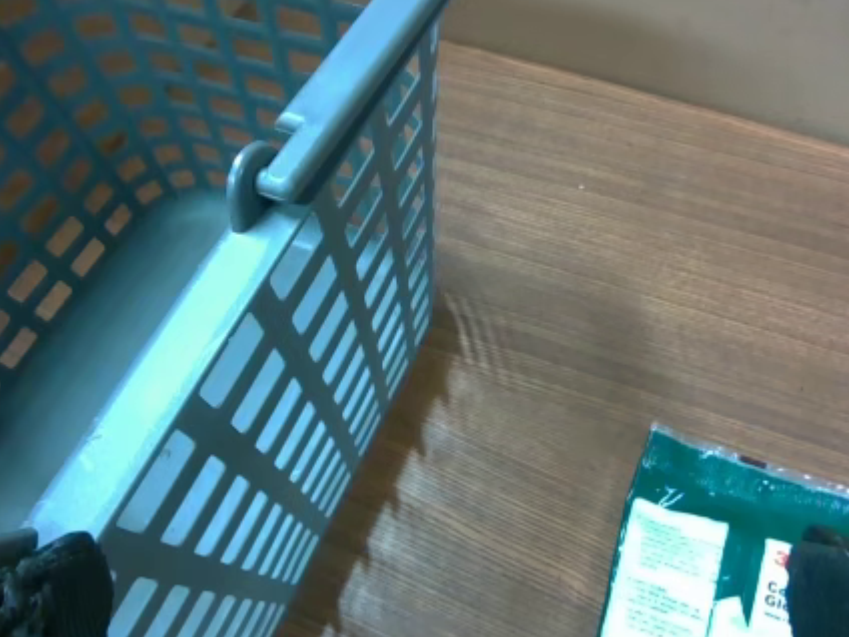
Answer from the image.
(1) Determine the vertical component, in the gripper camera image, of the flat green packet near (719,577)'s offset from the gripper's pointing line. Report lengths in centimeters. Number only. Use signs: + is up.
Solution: -19.1
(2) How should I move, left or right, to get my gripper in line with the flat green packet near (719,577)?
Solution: right
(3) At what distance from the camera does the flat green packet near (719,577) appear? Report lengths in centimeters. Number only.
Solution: 34.1
